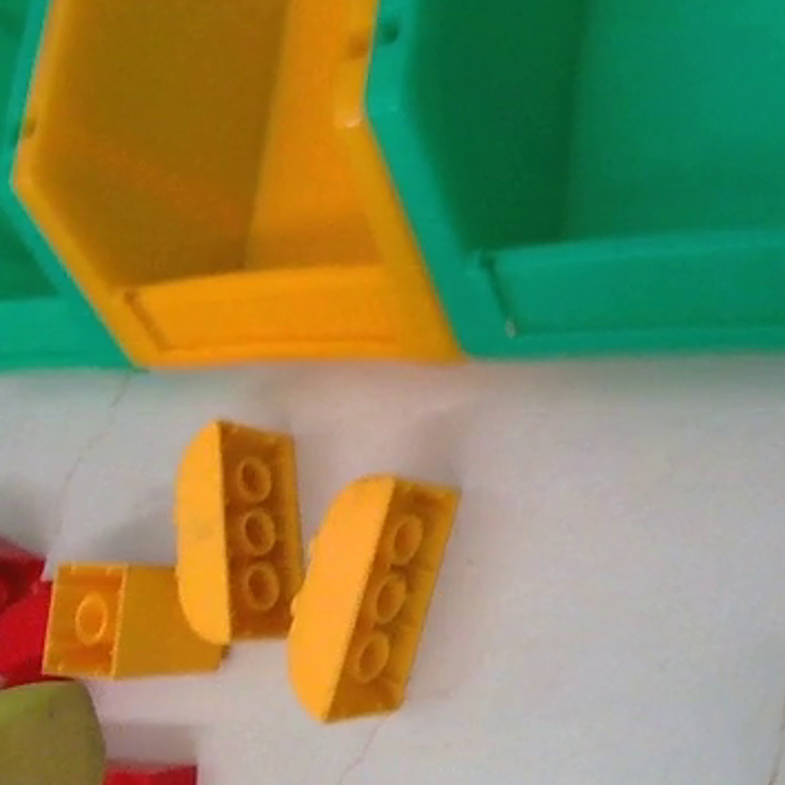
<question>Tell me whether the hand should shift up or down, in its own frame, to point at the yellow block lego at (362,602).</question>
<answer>down</answer>
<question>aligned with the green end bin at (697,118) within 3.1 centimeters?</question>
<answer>no</answer>
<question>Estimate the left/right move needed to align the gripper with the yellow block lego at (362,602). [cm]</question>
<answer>left by 4.1 centimeters</answer>
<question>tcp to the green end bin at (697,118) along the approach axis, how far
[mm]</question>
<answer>169 millimeters</answer>
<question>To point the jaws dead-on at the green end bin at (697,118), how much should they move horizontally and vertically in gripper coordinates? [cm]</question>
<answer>right by 4.3 centimeters, up by 4.0 centimeters</answer>
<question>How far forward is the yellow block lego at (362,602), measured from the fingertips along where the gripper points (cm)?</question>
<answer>10.4 centimeters</answer>
